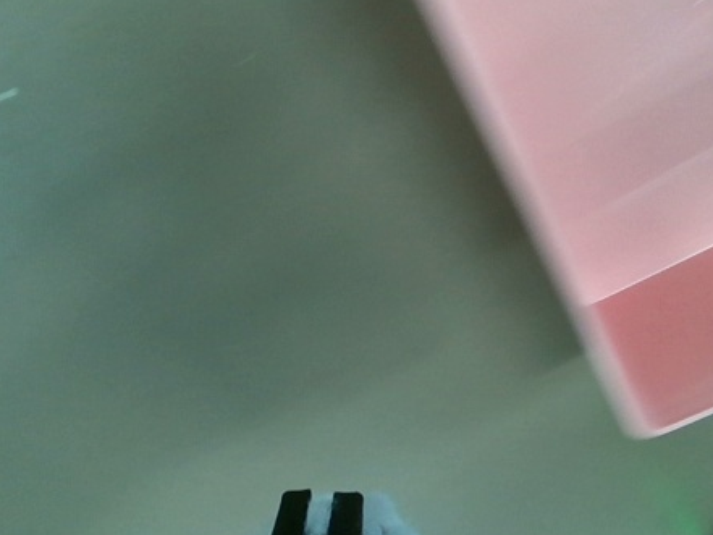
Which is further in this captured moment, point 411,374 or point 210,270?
point 411,374

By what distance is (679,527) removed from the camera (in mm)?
527

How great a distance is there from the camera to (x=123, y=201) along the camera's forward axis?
0.328 metres

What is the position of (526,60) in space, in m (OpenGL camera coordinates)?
(0.082, 0.100, -0.306)

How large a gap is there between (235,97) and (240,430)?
228mm

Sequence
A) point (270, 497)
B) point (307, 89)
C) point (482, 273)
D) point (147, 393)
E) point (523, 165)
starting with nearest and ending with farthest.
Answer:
point (307, 89), point (523, 165), point (482, 273), point (147, 393), point (270, 497)

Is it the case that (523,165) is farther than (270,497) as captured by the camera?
No

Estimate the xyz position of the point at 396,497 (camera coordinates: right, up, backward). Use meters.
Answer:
(0.031, -0.177, -0.474)

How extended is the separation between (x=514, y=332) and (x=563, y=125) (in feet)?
0.439

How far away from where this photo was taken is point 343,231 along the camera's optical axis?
347 mm

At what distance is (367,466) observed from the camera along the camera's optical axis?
0.453m

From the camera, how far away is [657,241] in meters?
0.368

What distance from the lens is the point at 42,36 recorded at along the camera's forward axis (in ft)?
0.930

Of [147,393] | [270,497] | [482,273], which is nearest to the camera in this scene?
[482,273]

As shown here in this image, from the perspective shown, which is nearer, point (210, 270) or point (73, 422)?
point (210, 270)

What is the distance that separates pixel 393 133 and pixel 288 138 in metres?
0.053

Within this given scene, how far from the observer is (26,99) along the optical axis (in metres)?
0.297

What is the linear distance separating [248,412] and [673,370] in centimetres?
26.1

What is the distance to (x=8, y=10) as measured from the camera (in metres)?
0.277

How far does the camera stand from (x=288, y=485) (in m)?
0.457

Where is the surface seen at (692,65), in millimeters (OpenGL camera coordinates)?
(168, 101, -313)

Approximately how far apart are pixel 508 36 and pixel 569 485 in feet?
1.149

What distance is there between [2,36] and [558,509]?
492 millimetres
